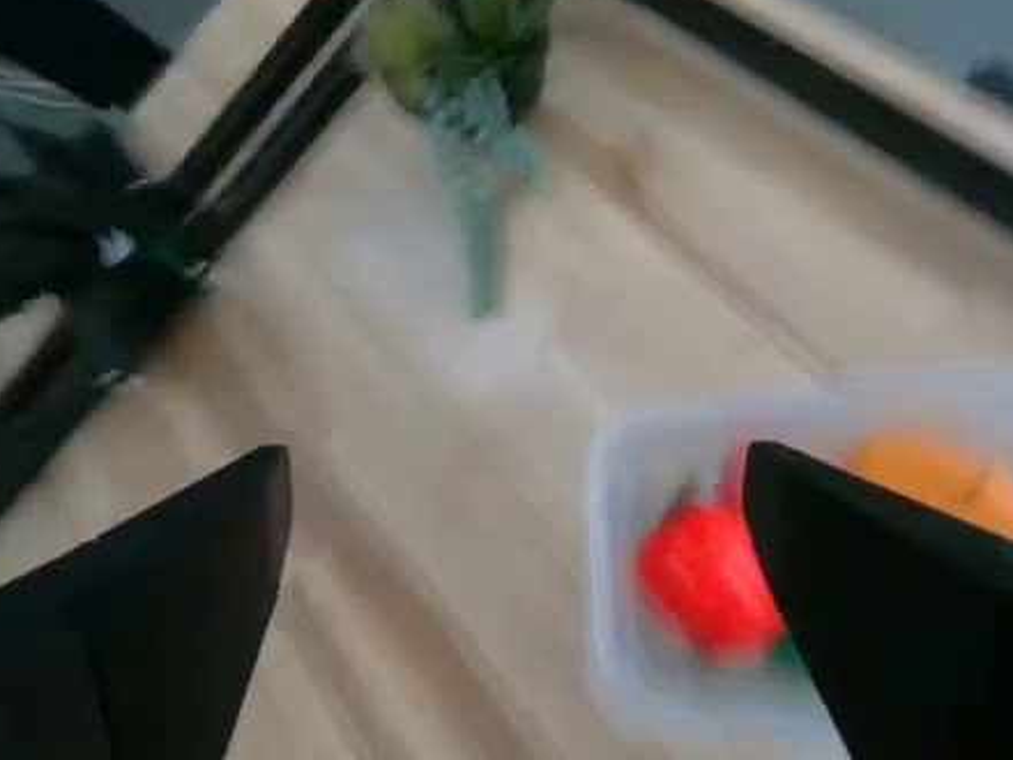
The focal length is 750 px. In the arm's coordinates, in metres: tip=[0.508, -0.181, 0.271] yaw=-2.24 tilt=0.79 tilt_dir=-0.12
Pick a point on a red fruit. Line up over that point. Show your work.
Red fruit: pixel (710, 599)
Where the gripper would land: (762, 542)
Error right in the picture ≈ -0.013 m
Error up in the picture ≈ -0.024 m
Picture right, in the arm's axes = (cos(yaw), sin(yaw)) = (cos(-2.24), sin(-2.24)) = (-0.620, -0.784)
Picture up, in the arm's axes = (-sin(yaw), cos(yaw)) = (0.784, -0.620)
Move = error right · picture right + error up · picture up = -0.013 · (-0.620, -0.784) + (-0.024) · (0.784, -0.620) = (-0.011, 0.025) m
New position = tip + move = (0.508, -0.181) + (-0.011, 0.025) = (0.497, -0.156) m
Distance to move = √((-0.011)² + 0.025²) = 0.027 m
Lined up already (within 0.02 m)? 0.027 ≥ 0.02, so no
